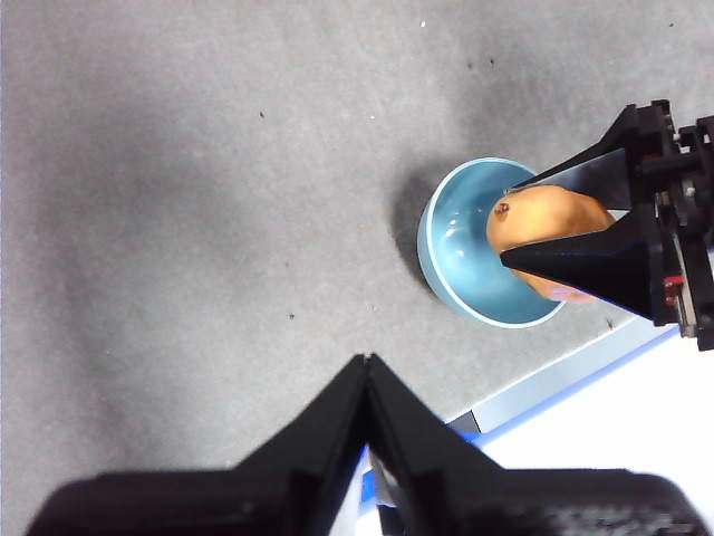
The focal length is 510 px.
Q1. Along the gripper's pointing direction, would the blue bowl at (462, 268) lie beyond a 10 centimeters advance?
A. Yes
B. No
A1. A

Q2. Sideways distance, fingertips to the blue bowl at (462, 268)?
A. 7.4 centimeters to the right
B. 7.4 centimeters to the left
A2. A

